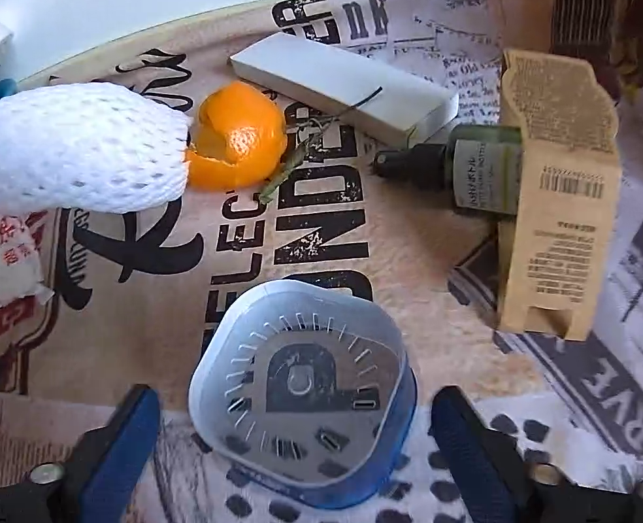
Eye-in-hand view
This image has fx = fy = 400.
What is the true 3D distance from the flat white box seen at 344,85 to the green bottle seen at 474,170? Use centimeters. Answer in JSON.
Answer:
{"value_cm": 9.9}
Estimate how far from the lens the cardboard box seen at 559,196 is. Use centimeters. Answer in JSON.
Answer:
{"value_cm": 11.3}
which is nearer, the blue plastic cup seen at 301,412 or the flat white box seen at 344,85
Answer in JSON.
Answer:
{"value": "blue plastic cup"}
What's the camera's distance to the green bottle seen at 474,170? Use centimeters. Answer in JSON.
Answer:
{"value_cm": 14.9}
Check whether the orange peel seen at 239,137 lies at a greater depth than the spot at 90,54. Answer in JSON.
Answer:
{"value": false}
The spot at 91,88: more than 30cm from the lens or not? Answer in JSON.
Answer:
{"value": false}
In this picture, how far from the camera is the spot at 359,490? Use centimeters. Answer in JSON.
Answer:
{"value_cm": 10.7}
